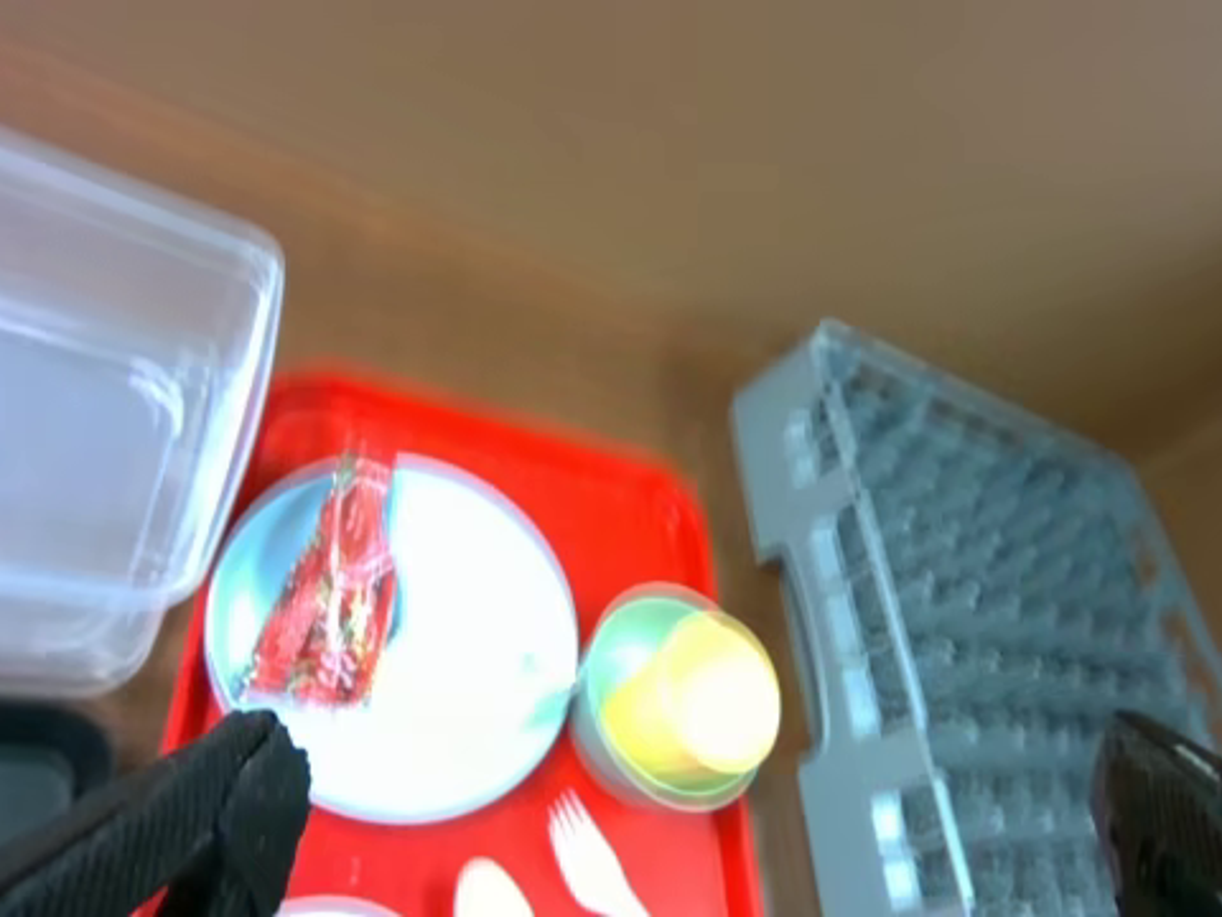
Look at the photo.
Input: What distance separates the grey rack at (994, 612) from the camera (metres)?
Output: The grey rack at (994, 612) sits about 0.653 metres away.
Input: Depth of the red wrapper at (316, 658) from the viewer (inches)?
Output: It's roughly 15.1 inches from the lens.
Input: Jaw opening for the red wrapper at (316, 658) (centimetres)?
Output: It measures about 4.9 centimetres.
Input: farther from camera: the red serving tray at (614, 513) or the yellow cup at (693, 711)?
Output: Looks like the red serving tray.
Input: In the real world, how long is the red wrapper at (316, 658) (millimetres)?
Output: 127 millimetres end to end.
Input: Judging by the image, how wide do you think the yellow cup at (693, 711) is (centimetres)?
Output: Looks like 8.9 centimetres.
